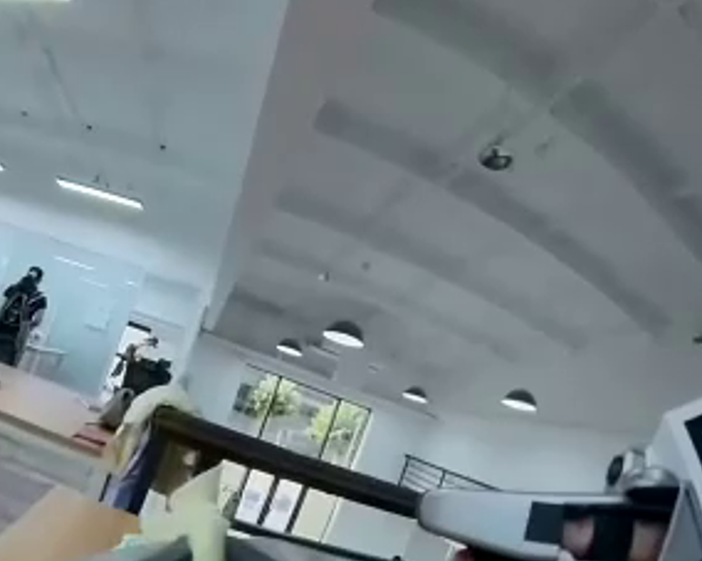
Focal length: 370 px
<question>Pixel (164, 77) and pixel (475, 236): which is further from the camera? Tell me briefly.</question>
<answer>Pixel (475, 236) is further away.</answer>
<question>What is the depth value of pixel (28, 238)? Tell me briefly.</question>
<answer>Around 3.93 m.</answer>
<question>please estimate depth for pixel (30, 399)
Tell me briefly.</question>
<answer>1.10 m.</answer>
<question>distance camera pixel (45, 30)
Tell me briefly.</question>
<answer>Its depth is about 2.45 m.</answer>
